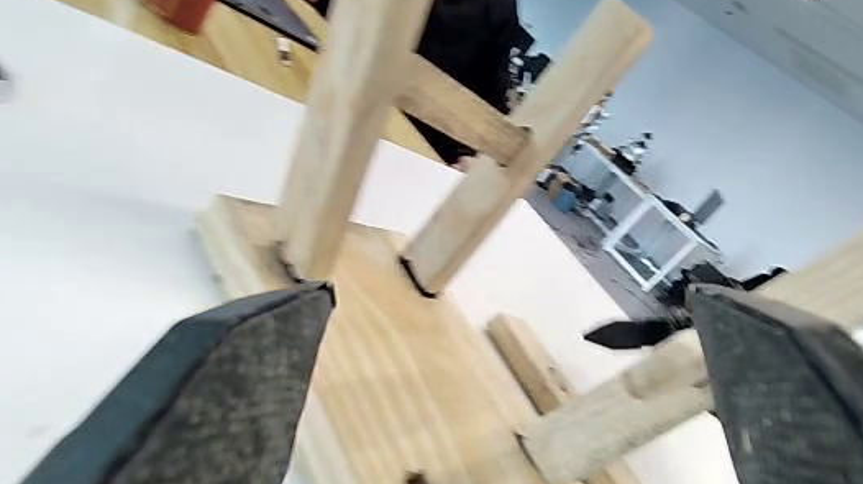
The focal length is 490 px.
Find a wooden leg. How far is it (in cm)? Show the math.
Position in the image: (612, 38)
Edges: (419, 283), (633, 13)
Apparent size = √((633 − 419)² + (283 − 13)²) = 345 px
Actual size ≈ 20.7 cm
Distance from the camera = focal length × actual size / apparent size = 490 × 20.7 / 345 = 29.4 cm
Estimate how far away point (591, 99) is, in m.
0.29
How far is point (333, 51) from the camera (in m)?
0.21
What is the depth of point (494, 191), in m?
0.31
